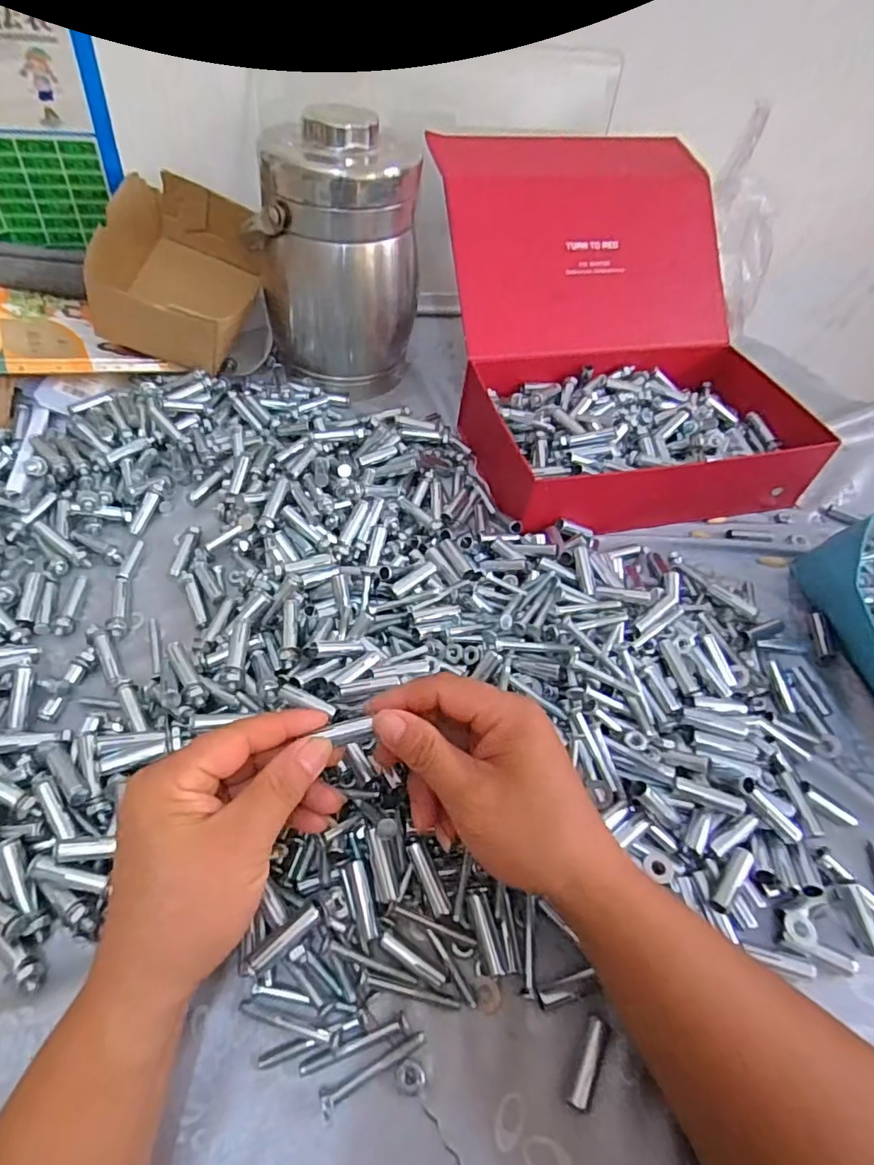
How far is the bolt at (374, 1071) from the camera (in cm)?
27.7
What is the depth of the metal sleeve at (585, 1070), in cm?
28.3
